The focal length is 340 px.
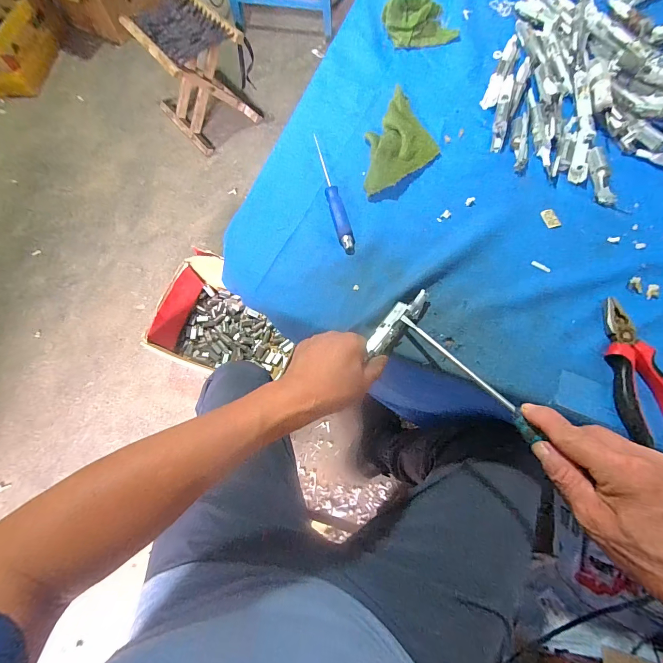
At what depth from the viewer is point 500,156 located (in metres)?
0.470

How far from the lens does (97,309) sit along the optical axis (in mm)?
1079

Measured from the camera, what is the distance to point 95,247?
1.161 meters

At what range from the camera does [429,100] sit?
0.508 m

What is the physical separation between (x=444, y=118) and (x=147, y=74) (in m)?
1.452

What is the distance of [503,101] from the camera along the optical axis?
47.1 centimetres

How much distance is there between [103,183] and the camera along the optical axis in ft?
4.056

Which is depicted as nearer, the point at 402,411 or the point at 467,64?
the point at 467,64

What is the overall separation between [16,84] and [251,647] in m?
1.999

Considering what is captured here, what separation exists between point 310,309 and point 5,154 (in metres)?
1.624

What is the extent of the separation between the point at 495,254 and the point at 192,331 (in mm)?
879

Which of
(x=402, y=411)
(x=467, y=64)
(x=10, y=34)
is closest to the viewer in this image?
(x=467, y=64)

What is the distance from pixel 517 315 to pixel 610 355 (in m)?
0.101

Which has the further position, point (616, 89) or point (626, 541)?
point (616, 89)

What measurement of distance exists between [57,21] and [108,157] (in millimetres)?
763

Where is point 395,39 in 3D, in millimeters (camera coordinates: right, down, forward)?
(101, -466, 540)

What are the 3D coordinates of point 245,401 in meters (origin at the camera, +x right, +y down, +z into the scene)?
(-0.077, 0.062, 0.301)

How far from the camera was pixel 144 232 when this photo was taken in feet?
3.863

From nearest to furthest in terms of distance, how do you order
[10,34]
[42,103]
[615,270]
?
[615,270] → [10,34] → [42,103]

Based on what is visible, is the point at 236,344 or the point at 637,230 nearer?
the point at 637,230

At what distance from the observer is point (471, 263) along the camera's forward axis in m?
0.419

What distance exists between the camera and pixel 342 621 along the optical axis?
34.0cm

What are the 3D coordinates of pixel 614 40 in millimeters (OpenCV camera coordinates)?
(411, -423, 499)
